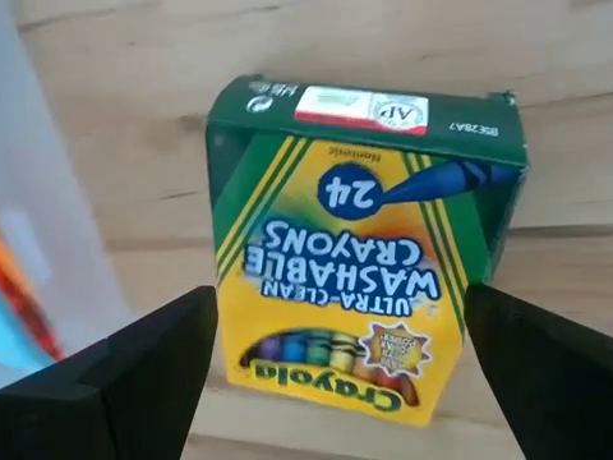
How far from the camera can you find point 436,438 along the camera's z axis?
17.9cm

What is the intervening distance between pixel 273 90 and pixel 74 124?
0.08 m

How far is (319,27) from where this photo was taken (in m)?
0.10

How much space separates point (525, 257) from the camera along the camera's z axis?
0.407ft

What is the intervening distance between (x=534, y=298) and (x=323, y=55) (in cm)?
9.9

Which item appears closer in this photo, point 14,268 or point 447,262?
point 447,262

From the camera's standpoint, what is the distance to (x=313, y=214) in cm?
9.9

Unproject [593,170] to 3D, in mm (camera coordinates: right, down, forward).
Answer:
(75, -15, 106)

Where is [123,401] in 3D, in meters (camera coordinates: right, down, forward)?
(-0.028, 0.026, 0.062)

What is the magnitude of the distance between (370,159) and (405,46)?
0.04 meters

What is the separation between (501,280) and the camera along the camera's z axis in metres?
0.13

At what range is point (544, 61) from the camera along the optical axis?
0.316ft

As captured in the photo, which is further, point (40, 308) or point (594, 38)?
point (40, 308)

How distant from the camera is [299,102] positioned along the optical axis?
0.10 m

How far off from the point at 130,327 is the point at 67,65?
0.10m

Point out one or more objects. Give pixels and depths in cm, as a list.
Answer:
- yellow-green crayon box (354, 243): 10.0 cm

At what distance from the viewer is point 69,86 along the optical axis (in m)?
0.13

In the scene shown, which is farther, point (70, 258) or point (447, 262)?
point (70, 258)
